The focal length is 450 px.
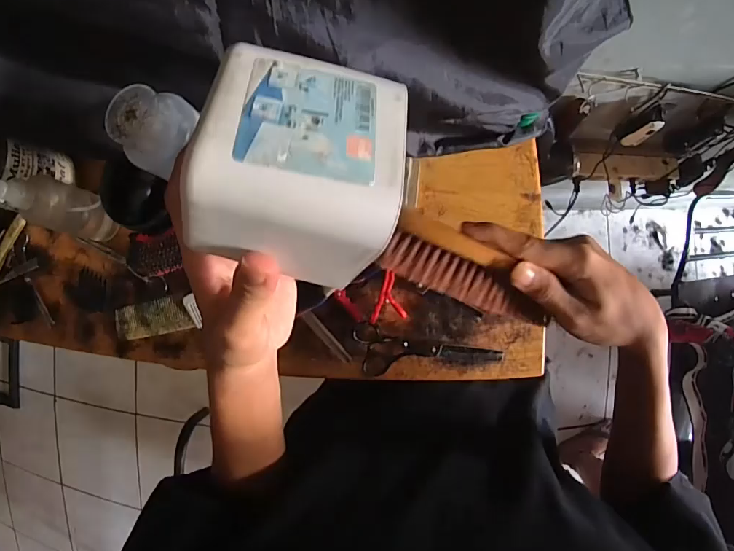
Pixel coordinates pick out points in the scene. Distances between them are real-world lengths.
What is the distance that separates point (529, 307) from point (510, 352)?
0.482ft

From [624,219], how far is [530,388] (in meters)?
1.165

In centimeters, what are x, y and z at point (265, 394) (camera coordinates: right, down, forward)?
(-6.8, 8.4, 29.9)

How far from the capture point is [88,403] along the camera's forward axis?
1346 millimetres

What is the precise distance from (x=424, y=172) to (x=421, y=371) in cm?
19.5

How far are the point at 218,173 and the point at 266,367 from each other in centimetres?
16.7

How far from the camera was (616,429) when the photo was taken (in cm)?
32.8

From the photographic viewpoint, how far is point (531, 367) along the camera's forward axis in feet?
1.415

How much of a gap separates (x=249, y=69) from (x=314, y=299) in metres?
0.280

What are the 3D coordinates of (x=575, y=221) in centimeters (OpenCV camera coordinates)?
(67.1, -15.1, 130.6)

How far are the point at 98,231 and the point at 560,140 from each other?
672 mm

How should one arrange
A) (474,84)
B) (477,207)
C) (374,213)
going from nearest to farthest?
(374,213) → (474,84) → (477,207)

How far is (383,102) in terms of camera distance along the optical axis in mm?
185

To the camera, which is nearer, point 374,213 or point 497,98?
point 374,213

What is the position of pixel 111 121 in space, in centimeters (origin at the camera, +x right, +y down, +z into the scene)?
(-17.1, -10.3, 25.4)

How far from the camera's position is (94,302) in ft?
1.471

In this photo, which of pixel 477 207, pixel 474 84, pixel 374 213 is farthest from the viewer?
pixel 477 207

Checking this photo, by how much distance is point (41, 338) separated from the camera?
0.456 metres

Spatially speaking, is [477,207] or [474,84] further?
[477,207]

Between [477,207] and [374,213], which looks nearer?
[374,213]

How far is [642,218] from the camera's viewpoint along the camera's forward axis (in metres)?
1.277

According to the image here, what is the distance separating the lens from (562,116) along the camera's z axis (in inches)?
23.41

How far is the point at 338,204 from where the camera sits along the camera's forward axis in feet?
0.554
